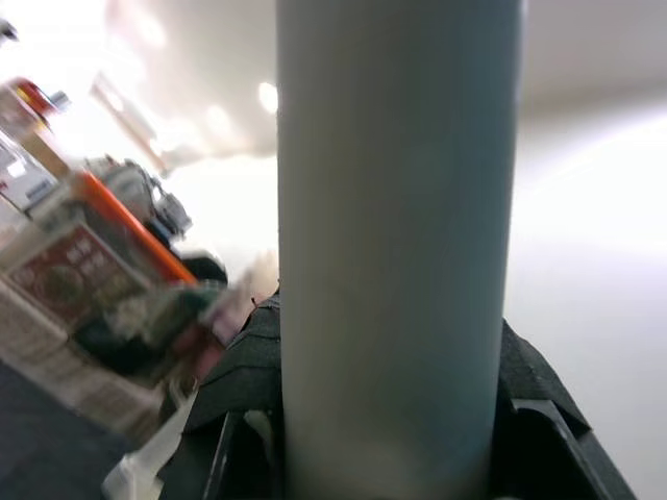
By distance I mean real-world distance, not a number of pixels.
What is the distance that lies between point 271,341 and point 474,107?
1.88 inches

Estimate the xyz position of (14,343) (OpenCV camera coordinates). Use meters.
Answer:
(-0.676, 0.197, 0.884)

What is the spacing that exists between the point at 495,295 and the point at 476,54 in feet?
0.114

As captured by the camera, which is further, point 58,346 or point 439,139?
point 58,346

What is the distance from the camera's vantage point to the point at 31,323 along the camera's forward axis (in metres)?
0.896

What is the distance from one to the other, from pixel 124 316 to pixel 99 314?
0.173 ft

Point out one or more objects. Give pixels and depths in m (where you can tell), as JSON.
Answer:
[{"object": "orange-lidded box", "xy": [99, 260], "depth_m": 0.975}, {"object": "fat white leg", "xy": [397, 239]}]

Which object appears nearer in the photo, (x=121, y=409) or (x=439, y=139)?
(x=439, y=139)

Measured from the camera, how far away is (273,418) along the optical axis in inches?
2.35

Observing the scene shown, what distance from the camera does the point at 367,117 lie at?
0.062 meters

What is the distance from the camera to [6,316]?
34.42 inches

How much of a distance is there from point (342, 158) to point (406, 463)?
0.143 ft

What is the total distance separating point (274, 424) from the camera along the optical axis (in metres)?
0.060

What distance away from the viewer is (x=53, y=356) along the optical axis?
0.919 m

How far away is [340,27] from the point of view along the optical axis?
61 millimetres

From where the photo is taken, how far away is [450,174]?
63 mm

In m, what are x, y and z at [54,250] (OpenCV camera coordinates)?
(-0.625, 0.003, 0.933)

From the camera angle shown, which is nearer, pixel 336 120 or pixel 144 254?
pixel 336 120
